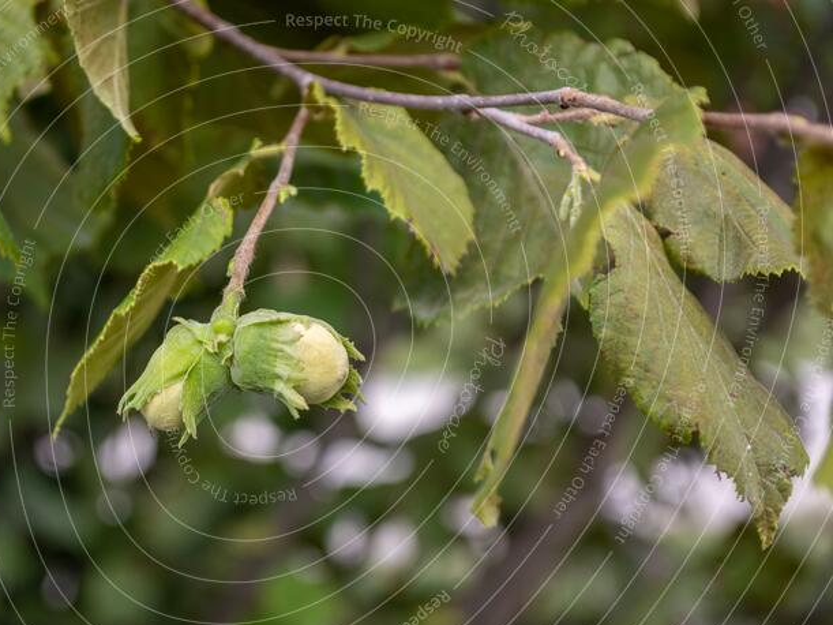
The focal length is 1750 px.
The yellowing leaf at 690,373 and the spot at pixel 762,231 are 4.1 cm apart.
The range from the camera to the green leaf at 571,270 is 31.0 cm.
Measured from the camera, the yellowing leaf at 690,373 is 34.7 cm away.
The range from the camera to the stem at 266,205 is 34.7 cm.
